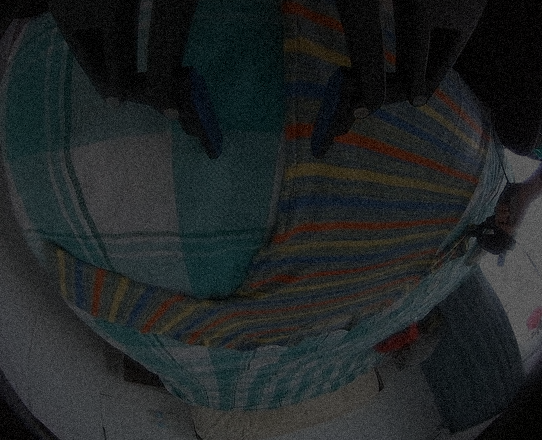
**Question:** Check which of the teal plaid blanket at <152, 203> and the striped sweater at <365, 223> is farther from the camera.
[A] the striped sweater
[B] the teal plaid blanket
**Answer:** A

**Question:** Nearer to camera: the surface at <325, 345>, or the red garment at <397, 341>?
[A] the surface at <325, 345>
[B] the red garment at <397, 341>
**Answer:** A

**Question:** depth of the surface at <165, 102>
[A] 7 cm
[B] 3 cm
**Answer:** A

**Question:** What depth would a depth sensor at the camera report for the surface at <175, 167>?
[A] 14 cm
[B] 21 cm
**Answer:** A

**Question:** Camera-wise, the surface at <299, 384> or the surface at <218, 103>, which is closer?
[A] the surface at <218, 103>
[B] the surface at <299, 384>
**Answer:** A

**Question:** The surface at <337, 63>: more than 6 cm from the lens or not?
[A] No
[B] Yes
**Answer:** B

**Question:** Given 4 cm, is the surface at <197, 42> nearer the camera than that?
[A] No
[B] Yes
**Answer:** A

